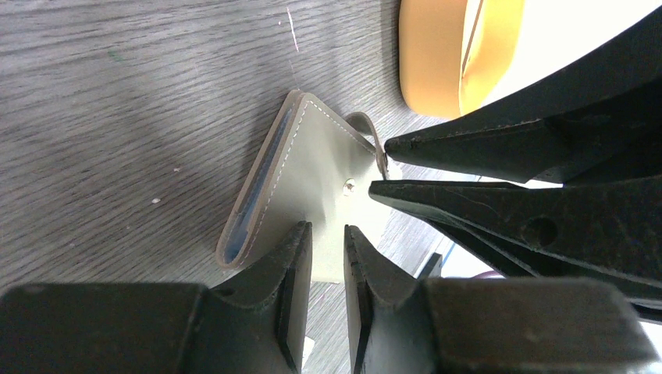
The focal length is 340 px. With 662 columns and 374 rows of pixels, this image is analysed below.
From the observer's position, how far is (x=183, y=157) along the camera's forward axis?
11.1 centimetres

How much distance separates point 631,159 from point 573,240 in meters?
0.04

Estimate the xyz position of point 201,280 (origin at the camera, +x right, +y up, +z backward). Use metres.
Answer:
(-0.049, -0.035, -0.129)

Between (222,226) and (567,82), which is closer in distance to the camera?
(567,82)

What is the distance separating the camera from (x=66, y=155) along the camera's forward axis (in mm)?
84

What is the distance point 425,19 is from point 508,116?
107mm

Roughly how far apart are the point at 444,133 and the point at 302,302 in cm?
8.1

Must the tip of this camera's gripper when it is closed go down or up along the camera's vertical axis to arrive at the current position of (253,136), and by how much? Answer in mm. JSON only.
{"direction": "up", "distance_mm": 39}

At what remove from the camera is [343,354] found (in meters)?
0.26

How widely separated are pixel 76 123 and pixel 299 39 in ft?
0.29

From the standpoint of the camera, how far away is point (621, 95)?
8.0 cm

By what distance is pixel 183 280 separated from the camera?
0.12 metres

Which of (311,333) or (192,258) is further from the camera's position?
(311,333)

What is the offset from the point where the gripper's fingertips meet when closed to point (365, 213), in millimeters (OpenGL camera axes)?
(22, 4, -39)

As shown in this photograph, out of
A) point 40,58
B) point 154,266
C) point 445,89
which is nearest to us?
point 40,58

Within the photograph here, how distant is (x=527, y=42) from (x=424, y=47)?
0.33 metres

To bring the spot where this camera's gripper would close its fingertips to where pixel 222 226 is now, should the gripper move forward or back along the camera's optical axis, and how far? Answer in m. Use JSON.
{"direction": "back", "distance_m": 0.018}

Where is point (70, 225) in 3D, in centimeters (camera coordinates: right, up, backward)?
(-6.9, -1.0, -8.8)

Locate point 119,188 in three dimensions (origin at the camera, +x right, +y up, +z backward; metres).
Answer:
(-0.061, 0.000, -0.096)

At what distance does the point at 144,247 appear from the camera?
4.20 inches

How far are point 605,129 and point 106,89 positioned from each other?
0.13m

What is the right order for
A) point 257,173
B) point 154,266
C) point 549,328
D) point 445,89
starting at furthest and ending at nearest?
point 445,89
point 257,173
point 154,266
point 549,328

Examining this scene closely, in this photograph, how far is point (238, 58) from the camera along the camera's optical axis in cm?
11.9

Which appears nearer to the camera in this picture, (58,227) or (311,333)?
(58,227)

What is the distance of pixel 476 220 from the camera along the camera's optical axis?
0.11 meters

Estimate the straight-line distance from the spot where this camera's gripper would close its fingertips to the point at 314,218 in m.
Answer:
0.007

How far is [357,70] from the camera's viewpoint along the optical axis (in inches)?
7.24
